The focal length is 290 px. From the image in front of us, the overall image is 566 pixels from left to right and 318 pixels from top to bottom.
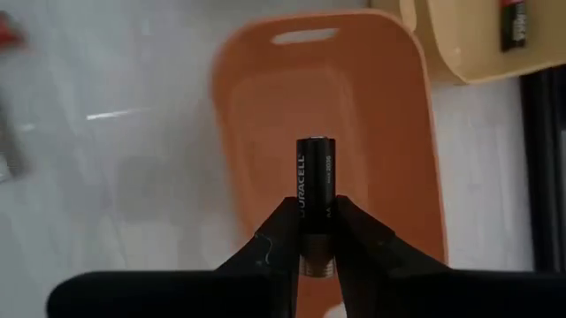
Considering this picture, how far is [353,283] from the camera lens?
0.250ft

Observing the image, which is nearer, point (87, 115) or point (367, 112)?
point (87, 115)

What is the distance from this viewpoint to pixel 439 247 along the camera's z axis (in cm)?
14.6

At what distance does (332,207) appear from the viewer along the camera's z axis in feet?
0.305

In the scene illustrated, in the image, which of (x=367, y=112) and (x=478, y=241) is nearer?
(x=367, y=112)

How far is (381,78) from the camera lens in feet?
0.530

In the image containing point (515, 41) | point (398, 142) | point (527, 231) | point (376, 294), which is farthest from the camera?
point (527, 231)

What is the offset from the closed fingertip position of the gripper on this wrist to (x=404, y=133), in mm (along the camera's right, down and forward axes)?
(54, -33, 46)

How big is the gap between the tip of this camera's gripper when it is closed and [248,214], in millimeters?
74

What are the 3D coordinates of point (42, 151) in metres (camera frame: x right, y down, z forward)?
(-0.122, -0.004, 0.144)

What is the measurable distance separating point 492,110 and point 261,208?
0.200 metres

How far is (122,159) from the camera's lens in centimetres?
15.5

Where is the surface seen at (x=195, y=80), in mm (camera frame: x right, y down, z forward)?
(-51, -45, 163)

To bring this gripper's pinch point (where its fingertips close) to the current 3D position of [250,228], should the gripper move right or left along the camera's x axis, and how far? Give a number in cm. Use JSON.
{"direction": "left", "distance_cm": 3.1}

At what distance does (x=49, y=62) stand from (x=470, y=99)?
0.892ft

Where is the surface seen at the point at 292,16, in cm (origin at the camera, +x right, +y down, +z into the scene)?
(0.3, -5.8, 11.6)

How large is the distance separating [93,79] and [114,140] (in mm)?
33

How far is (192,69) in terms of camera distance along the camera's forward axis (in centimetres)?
16.2

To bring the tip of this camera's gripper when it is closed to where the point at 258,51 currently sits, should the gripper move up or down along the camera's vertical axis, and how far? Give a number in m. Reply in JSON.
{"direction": "up", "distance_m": 0.073}

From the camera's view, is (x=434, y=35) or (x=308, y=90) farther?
(x=308, y=90)

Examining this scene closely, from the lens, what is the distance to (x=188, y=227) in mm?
167

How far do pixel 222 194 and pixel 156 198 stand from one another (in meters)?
0.036

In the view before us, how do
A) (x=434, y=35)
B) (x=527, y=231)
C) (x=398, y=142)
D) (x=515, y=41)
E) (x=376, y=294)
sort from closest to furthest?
(x=376, y=294) → (x=434, y=35) → (x=398, y=142) → (x=515, y=41) → (x=527, y=231)

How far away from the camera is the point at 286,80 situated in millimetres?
175

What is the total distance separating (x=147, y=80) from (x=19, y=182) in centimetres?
8.0

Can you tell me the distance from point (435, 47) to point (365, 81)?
1.65 inches

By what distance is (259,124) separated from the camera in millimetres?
173
